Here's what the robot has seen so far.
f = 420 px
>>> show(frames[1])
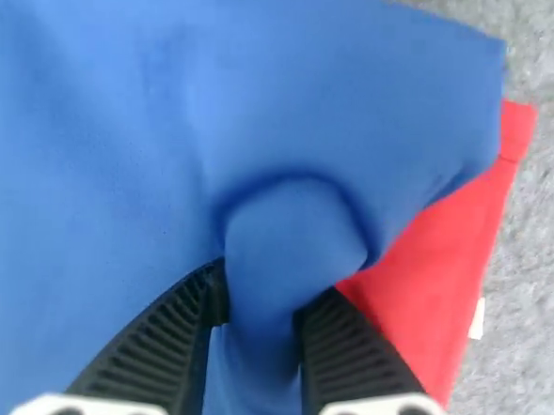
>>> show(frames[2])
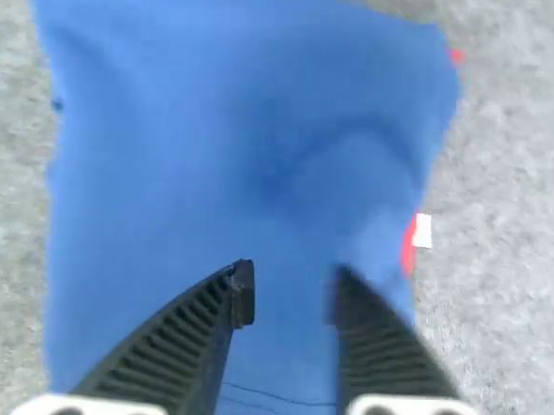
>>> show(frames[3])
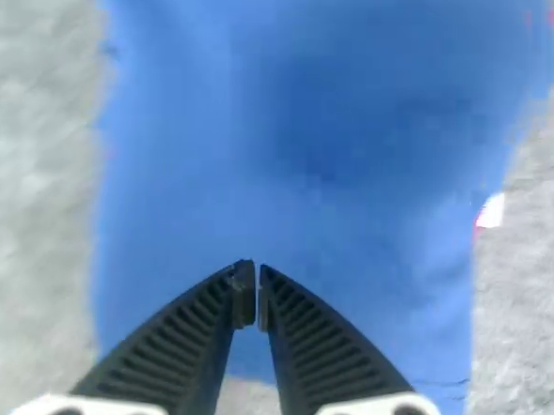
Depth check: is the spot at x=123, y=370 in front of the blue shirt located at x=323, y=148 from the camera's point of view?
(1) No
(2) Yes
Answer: 2
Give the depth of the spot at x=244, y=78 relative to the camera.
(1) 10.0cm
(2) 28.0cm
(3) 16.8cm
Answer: 3
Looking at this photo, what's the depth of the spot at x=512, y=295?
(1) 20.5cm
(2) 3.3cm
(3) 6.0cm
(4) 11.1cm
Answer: 1
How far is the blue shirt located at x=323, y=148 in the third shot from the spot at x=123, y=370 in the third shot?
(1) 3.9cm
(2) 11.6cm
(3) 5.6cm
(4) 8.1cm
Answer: 2
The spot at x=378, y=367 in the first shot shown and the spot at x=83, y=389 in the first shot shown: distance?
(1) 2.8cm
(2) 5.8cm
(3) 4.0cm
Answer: 2
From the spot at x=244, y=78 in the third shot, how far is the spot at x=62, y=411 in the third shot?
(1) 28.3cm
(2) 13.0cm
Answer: 2
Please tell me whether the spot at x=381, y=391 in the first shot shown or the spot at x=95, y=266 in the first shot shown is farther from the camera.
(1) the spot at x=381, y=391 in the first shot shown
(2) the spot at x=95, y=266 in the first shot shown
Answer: 2
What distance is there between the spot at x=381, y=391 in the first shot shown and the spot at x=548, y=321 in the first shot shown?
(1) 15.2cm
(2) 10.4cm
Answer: 1
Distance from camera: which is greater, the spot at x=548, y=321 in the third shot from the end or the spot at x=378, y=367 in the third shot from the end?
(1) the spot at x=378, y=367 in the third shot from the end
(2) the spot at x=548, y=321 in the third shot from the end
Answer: 2
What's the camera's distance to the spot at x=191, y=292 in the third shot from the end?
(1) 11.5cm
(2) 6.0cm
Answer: 1
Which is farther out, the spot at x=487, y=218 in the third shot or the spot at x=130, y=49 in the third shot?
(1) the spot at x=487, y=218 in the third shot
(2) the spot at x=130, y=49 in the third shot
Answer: 1
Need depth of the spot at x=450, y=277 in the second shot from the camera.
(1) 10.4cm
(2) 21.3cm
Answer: 2
